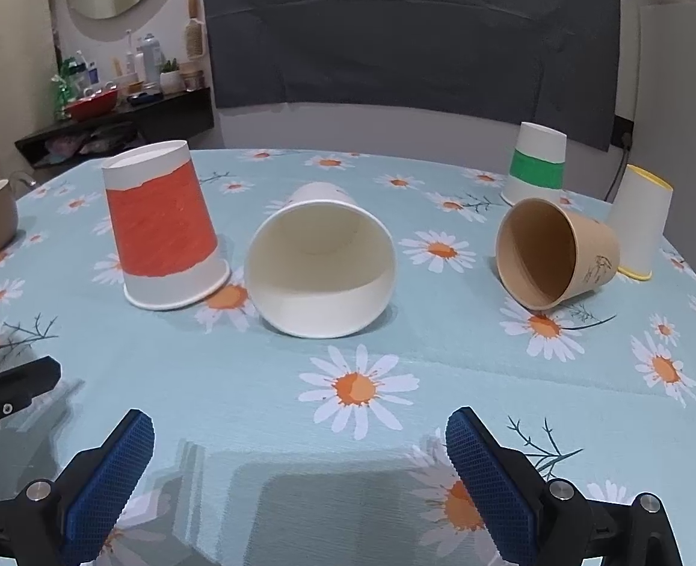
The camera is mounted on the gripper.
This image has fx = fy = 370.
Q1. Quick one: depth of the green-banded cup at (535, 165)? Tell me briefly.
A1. Along the camera's viewing axis, the green-banded cup at (535, 165) is 34.1 cm out.

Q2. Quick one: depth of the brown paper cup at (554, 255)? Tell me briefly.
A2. Along the camera's viewing axis, the brown paper cup at (554, 255) is 25.5 cm out.

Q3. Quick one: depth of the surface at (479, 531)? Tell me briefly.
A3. Along the camera's viewing axis, the surface at (479, 531) is 11.1 cm out.

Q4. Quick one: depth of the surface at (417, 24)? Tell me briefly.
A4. Along the camera's viewing axis, the surface at (417, 24) is 75.8 cm out.

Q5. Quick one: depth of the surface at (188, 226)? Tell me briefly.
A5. Along the camera's viewing axis, the surface at (188, 226) is 19.6 cm out.

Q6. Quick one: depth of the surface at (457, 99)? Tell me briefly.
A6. Along the camera's viewing axis, the surface at (457, 99) is 85.2 cm out.

